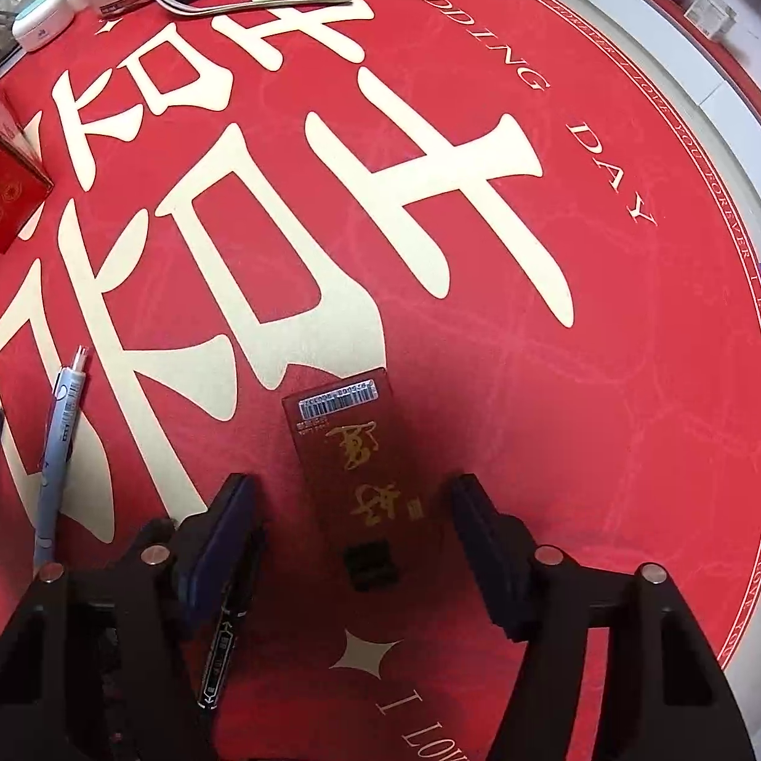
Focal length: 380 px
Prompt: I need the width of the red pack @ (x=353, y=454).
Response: 1.2 in

